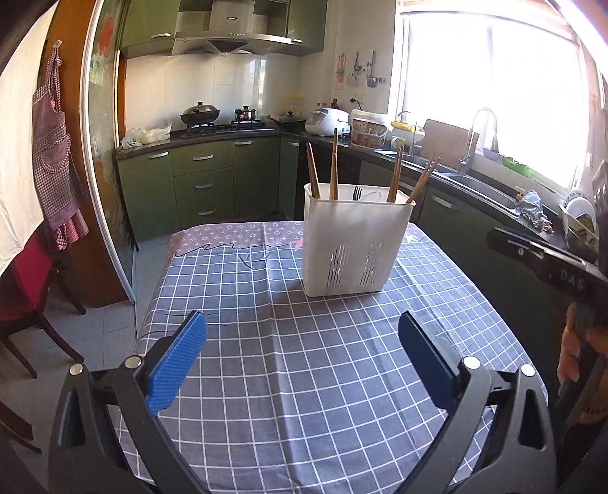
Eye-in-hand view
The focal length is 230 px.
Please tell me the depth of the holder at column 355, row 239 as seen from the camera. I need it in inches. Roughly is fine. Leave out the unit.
12
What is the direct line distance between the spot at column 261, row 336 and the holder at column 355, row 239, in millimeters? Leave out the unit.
175
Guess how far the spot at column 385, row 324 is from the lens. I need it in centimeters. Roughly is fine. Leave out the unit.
31
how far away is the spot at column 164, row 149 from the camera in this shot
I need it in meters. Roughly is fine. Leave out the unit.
1.30
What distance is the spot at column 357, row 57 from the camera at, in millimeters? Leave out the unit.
1415
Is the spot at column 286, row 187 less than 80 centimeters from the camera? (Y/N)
N
